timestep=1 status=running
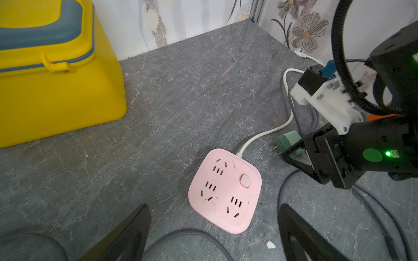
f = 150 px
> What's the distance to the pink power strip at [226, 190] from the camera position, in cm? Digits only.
21.4
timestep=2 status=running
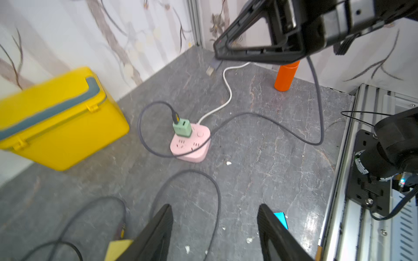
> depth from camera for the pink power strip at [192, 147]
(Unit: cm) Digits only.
37.9
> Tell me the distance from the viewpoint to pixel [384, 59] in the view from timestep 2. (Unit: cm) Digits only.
45.9
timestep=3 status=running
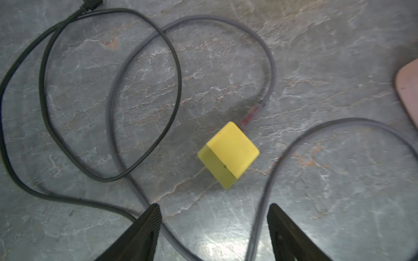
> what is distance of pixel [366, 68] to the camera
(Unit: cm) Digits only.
16.4
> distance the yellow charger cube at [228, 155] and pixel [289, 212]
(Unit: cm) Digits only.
8.8
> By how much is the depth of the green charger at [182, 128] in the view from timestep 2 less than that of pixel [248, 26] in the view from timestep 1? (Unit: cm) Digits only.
13.9
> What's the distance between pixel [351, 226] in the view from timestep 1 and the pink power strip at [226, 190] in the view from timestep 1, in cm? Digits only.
21.8
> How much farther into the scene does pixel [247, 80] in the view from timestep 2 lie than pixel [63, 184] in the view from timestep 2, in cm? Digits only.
19.4
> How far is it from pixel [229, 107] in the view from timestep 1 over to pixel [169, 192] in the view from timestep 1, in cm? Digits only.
20.0
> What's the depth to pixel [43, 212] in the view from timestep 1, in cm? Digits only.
20.2
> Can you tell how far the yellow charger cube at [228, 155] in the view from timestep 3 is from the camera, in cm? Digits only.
12.8
